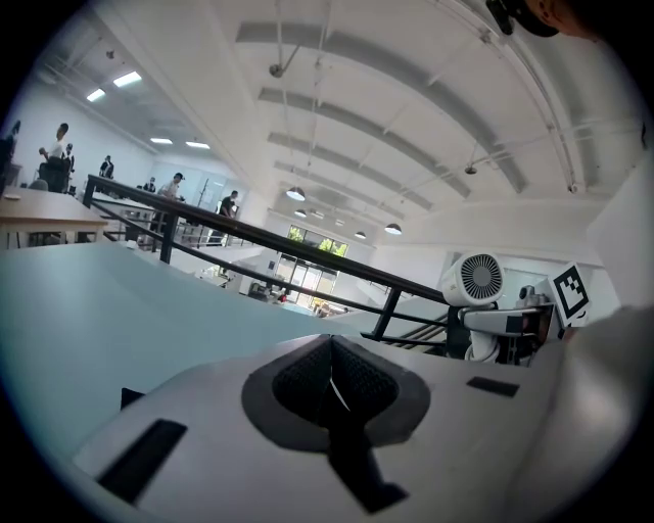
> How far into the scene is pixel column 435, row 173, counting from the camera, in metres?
Looks like 3.05 m.
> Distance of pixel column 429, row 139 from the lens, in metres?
Approximately 2.35 m.
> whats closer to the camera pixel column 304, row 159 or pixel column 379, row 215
Pretty sure it's pixel column 304, row 159.
